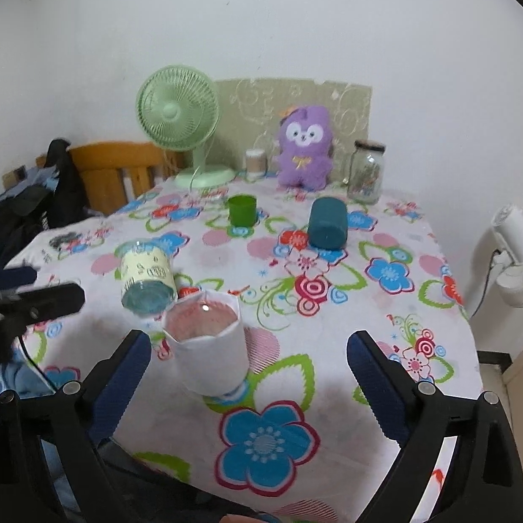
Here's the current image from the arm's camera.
Operator: The teal cup seen at [328, 223] width? Reply in plain English.
Robot: Approximately 6 centimetres.
Operator: How wide does the hand have to open to take the small green cup seen at [242, 210]? Reply in plain English.
Robot: Close to 5 centimetres.
Operator: Let me know the depth of the small green cup seen at [242, 210]. Reply in plain English.
Robot: That's 45 centimetres.
Operator: Between the green desk fan and the flowered cloth, which is nearer the lens? Reply in plain English.
Robot: The flowered cloth, by the look of it.
Operator: Compare the pale yellow patterned cup seen at [147, 278] with the purple plush toy: which one is closer to the camera? Reply in plain English.
Robot: That's the pale yellow patterned cup.
